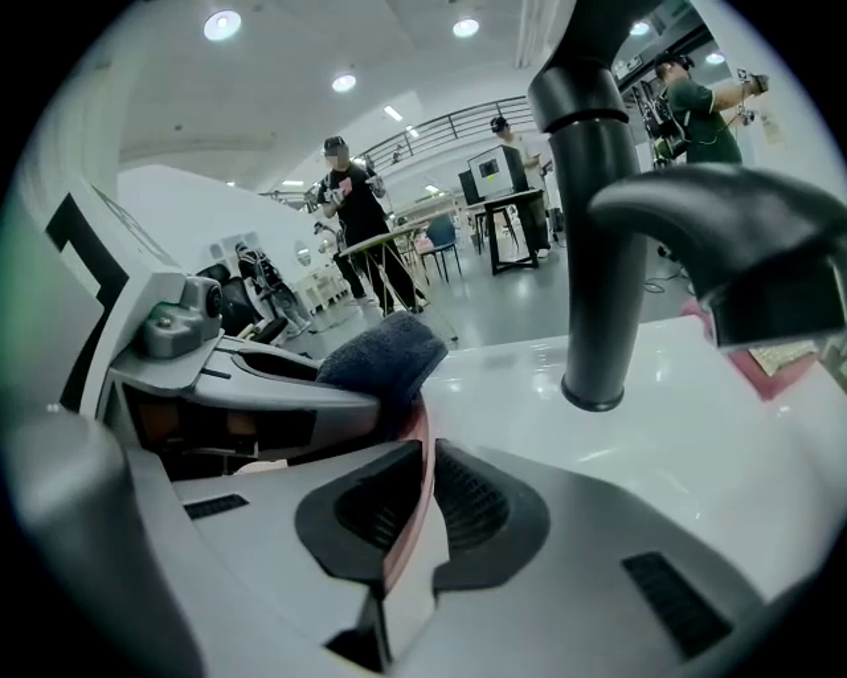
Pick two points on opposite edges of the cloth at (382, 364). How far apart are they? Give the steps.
Physical size ~ 5.8 cm
Edges: (356, 336), (416, 399)
Size in pixels = sqrt((416 - 356)**2 + (399 - 336)**2) = 87 px
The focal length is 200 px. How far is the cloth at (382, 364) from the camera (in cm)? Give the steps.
Distance = focal length * physical size / size in pixels = 200 * 5.8 / 87 = 13.3 cm
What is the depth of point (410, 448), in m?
0.096
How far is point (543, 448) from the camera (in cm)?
10.3
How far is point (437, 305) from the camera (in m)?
1.763
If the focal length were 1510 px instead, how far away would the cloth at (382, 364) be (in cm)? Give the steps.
Distance = focal length * physical size / size in pixels = 1510 * 5.8 / 87 = 100.7 cm
